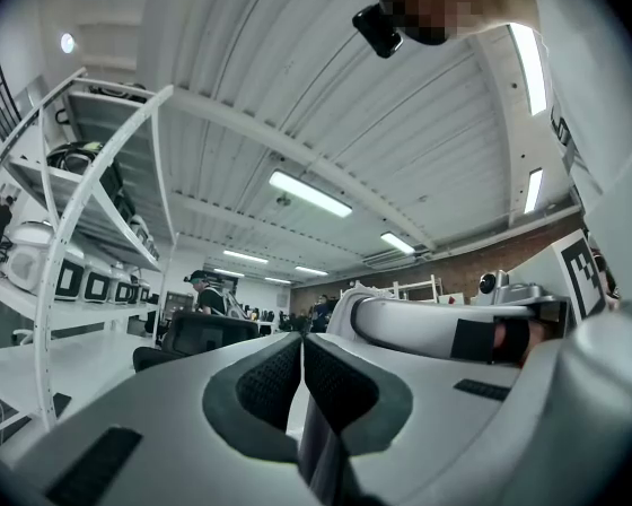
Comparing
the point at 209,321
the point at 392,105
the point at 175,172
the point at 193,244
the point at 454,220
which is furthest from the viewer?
the point at 193,244

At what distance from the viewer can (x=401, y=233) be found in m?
3.613

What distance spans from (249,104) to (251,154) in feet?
2.136

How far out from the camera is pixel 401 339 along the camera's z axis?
8.1 cm

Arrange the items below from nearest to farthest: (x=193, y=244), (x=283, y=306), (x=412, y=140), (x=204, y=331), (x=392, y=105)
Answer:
(x=204, y=331) → (x=392, y=105) → (x=412, y=140) → (x=193, y=244) → (x=283, y=306)

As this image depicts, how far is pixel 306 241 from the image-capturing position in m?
4.044

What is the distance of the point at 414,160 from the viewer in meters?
1.841

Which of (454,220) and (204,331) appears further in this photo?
(454,220)

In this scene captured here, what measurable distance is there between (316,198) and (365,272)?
3.803m

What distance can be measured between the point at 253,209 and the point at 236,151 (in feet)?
4.261

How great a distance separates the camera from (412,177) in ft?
6.962

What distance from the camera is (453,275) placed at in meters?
3.689

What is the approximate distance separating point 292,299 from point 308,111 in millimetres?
5230

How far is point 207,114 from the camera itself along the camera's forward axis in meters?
1.118

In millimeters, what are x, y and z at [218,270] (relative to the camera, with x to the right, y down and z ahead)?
(-3236, 601, 5129)

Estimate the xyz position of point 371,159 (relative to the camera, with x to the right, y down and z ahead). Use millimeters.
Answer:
(706, -1144, 1919)

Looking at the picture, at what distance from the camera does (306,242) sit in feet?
13.367

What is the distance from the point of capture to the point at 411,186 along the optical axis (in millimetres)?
2291

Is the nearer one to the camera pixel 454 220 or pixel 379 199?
pixel 379 199

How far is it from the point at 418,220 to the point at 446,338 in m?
3.684

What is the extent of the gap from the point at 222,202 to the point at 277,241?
1.742m

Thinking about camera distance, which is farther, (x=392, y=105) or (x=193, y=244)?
(x=193, y=244)

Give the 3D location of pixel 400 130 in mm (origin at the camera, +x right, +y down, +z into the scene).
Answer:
(914, -1281, 1489)
